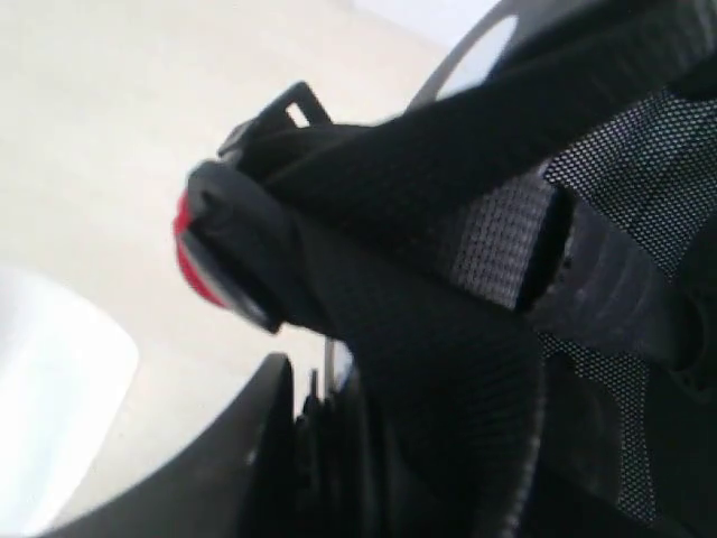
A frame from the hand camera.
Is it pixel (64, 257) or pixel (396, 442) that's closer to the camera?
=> pixel (396, 442)
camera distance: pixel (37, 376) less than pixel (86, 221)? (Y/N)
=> Y
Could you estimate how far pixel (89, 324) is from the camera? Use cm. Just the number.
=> 40.4
